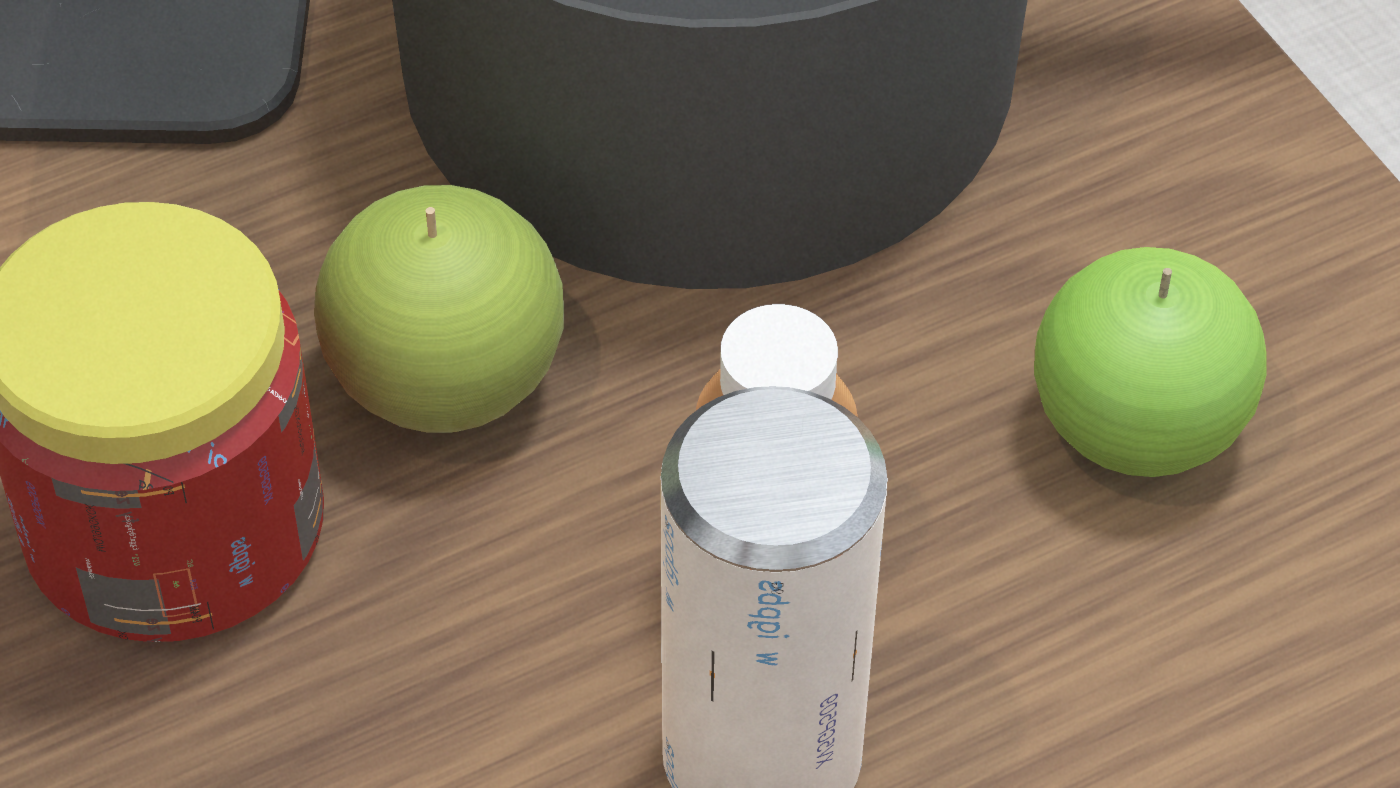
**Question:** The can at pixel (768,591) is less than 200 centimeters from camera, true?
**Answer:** Yes.

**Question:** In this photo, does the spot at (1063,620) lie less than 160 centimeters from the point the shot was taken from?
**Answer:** Yes.

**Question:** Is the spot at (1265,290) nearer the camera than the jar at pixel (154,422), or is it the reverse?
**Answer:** The jar at pixel (154,422).

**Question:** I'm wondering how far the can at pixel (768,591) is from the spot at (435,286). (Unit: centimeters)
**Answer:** 17.4 centimeters.

